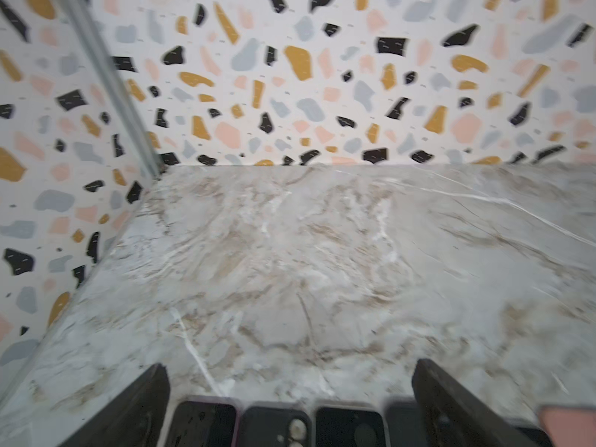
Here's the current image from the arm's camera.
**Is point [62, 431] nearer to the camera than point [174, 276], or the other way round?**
point [62, 431]

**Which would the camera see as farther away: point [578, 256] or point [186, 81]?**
point [186, 81]

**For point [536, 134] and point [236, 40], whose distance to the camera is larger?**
point [536, 134]

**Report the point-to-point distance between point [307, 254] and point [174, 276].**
211 millimeters

